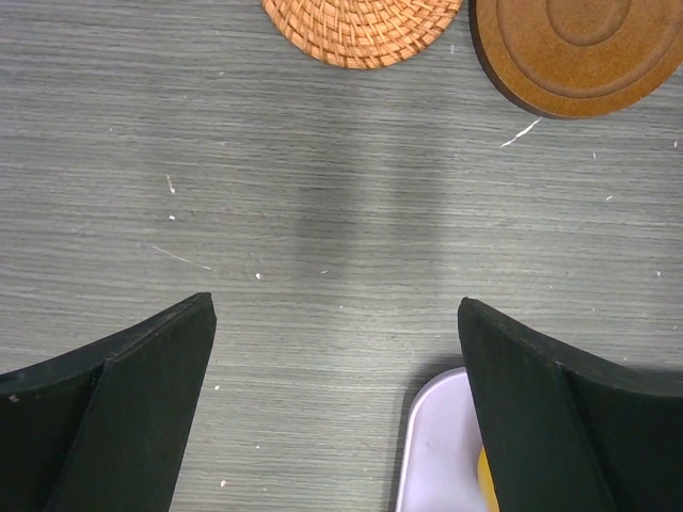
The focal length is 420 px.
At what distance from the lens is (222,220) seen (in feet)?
0.737

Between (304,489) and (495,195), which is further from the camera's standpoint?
(304,489)

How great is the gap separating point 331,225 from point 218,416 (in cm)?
13.3

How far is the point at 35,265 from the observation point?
8.99 inches

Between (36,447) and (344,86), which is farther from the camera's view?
(344,86)

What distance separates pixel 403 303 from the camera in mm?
235

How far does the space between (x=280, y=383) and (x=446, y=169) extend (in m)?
0.153

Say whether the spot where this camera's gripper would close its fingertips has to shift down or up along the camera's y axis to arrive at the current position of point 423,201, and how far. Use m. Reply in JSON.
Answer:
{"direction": "up", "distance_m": 0.047}

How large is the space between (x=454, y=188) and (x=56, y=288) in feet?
0.743

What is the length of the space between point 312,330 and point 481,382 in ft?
0.421

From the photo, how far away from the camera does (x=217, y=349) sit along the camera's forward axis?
0.240 meters

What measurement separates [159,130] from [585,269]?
9.55 inches

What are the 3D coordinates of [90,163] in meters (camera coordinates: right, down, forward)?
(-0.132, -0.050, 0.218)

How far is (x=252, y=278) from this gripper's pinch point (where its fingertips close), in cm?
9.5

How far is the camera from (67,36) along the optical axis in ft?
0.674

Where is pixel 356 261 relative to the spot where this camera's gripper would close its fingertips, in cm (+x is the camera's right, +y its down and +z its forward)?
(1.1, -1.5, 8.1)

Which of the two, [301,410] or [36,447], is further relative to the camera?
[301,410]

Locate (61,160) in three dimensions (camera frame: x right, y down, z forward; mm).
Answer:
(-148, -51, 217)

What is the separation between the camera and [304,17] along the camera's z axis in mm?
200

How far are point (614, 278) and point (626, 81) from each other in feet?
0.342

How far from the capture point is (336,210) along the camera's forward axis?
0.224 metres

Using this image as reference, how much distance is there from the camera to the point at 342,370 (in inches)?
9.57

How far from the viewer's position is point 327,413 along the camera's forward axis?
0.249 meters

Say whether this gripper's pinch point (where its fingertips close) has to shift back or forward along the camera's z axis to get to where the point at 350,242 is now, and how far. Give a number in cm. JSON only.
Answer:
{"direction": "forward", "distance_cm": 7.8}

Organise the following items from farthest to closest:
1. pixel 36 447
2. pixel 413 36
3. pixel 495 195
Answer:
pixel 495 195 → pixel 413 36 → pixel 36 447

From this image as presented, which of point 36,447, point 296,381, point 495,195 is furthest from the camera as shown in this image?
point 296,381

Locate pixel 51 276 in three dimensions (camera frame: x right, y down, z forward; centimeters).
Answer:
(-16.1, 1.1, 23.0)
